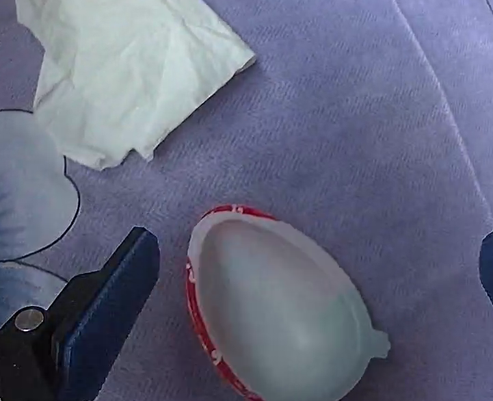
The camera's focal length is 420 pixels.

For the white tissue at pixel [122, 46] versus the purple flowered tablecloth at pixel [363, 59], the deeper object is the purple flowered tablecloth.
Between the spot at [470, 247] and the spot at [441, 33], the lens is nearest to the spot at [470, 247].
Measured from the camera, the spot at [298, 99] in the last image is seventeen centimetres away.
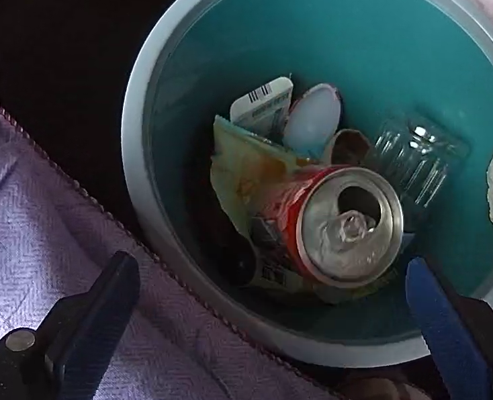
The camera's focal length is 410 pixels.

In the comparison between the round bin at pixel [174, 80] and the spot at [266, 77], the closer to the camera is the round bin at pixel [174, 80].
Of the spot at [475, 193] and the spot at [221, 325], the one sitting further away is the spot at [475, 193].
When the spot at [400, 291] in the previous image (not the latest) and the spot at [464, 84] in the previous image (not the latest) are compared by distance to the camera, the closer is the spot at [400, 291] in the previous image (not the latest).
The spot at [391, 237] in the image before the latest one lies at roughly sixteen centimetres from the camera.
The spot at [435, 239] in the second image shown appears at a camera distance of twenty-seven centimetres.
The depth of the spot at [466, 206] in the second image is twenty-five centimetres.
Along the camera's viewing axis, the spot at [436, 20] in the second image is twenty-three centimetres out.
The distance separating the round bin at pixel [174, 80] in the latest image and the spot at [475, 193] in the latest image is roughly twenty-one centimetres.
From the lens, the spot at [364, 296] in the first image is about sixteen centimetres away.
